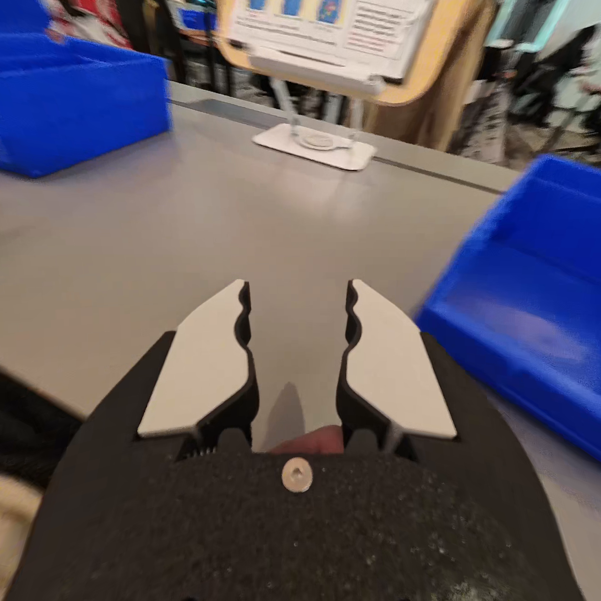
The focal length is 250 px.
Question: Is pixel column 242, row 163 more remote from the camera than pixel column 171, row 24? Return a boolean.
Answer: False

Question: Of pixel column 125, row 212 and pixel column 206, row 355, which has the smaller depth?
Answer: pixel column 206, row 355

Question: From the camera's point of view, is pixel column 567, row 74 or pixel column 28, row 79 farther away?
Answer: pixel column 567, row 74

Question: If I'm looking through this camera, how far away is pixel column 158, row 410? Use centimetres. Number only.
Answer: 6.5

